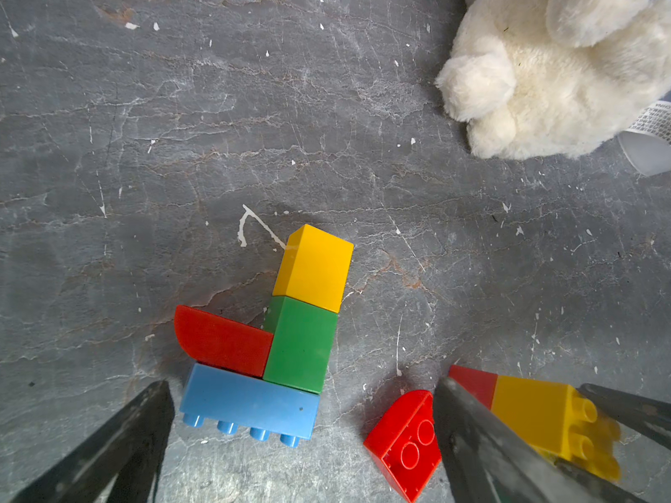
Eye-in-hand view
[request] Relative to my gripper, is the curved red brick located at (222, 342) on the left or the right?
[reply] left
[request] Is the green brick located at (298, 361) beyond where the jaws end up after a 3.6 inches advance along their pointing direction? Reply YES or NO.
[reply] NO
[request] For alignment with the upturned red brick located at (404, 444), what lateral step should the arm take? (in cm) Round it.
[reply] right: 6
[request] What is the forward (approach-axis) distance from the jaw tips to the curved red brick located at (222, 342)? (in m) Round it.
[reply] 0.03
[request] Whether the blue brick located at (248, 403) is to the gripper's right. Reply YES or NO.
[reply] NO
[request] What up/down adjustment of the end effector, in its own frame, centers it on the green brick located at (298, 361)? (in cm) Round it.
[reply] down: 3
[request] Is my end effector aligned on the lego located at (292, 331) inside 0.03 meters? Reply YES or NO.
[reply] YES
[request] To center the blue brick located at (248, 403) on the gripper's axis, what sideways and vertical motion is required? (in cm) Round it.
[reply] left: 2 / down: 3
